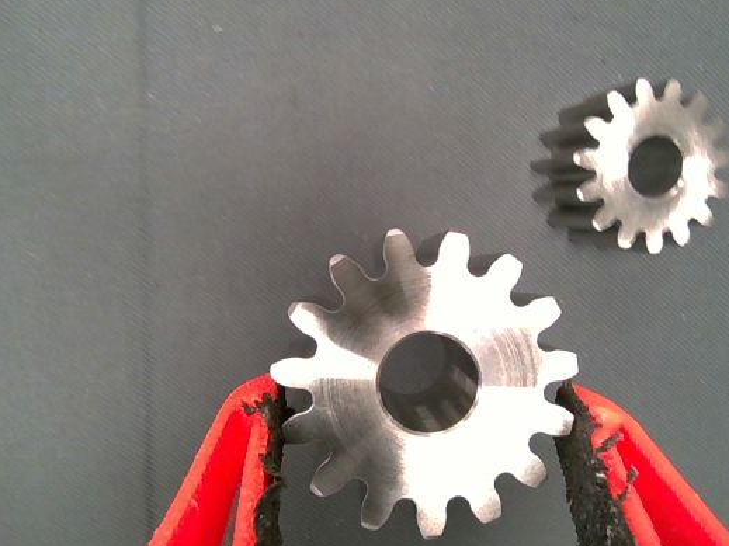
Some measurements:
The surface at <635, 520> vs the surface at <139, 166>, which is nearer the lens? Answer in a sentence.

Of the surface at <635, 520> and the surface at <139, 166>, the lower depth value goes to the surface at <635, 520>.

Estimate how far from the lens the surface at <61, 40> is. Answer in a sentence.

The distance between the lens and the surface at <61, 40> is 5.4 inches.

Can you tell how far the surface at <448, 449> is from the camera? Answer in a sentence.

The surface at <448, 449> appears at a camera distance of 3.3 inches.

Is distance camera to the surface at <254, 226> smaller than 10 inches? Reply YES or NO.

YES

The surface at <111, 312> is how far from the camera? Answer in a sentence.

The surface at <111, 312> appears at a camera distance of 5.8 inches.

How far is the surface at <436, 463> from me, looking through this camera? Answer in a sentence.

The surface at <436, 463> lies at roughly 3.3 inches from the camera.

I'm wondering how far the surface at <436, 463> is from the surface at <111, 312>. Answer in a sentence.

The distance of the surface at <111, 312> from the surface at <436, 463> is about 4.0 inches.

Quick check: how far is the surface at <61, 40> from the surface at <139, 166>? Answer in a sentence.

The 3D distance between the surface at <61, 40> and the surface at <139, 166> comes to 1.4 inches.

